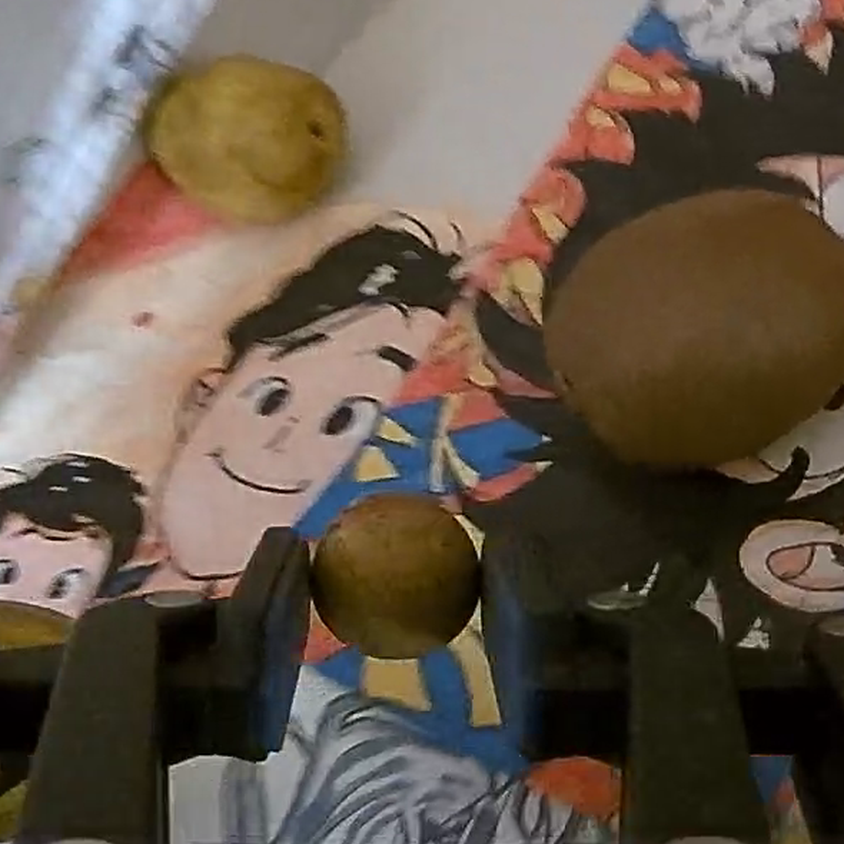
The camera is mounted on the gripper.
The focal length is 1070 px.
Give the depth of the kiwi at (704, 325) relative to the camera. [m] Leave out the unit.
0.194

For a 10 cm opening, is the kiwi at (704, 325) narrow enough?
Yes.

